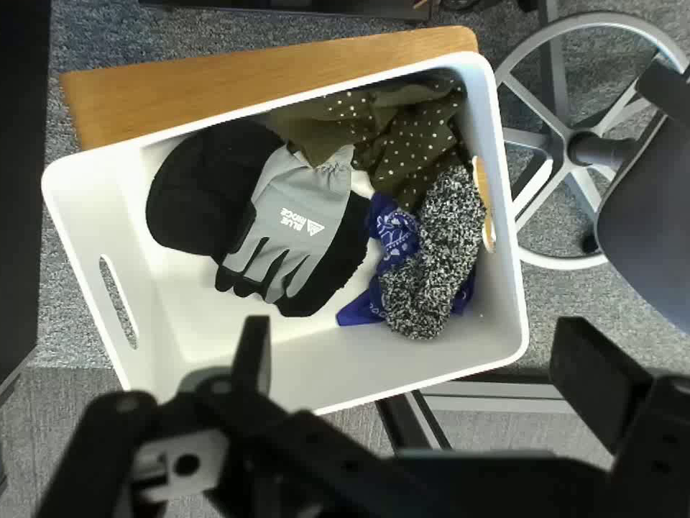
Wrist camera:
measured depth of the grey-black glove located at (x=297, y=216) - 55 centimeters
excess range of the spot at pixel (x=8, y=410) relative to the spot at pixel (x=313, y=235) - 80 centimeters
depth diff the spot at pixel (x=2, y=148) - the spot at pixel (x=75, y=207) - 53 centimeters
sensor-to-spot at pixel (x=637, y=358) distance - 162 centimeters
closest to lens, the spot at pixel (x=246, y=339) or the spot at pixel (x=529, y=180) - the spot at pixel (x=246, y=339)
